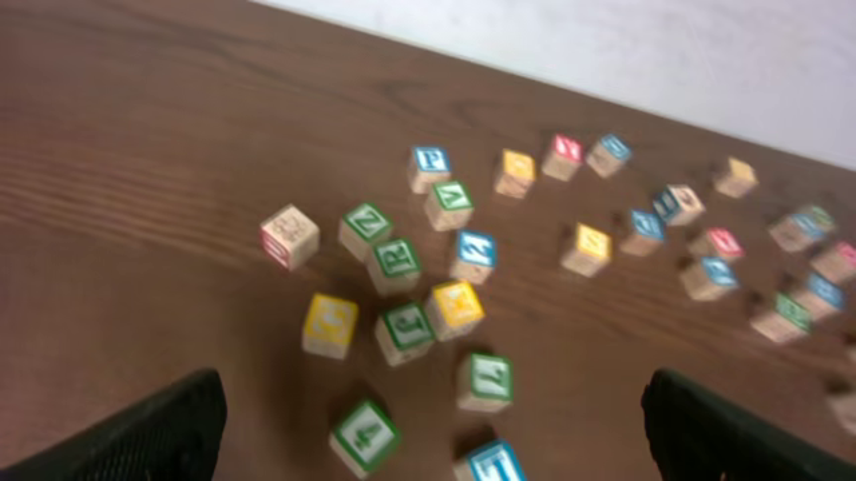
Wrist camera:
Nudge the blue-faced cube @ <430, 169> a little leftward in the picture: are the block @ <289, 231> and the blue-faced cube @ <430, 169> then further apart or closer together? Return JSON. Answer: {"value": "closer together"}
With the origin at the block @ <289, 231> and x increasing to the right in the image, is the blue-faced cube @ <430, 169>'s x coordinate positive or negative? Return JSON. Answer: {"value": "positive"}
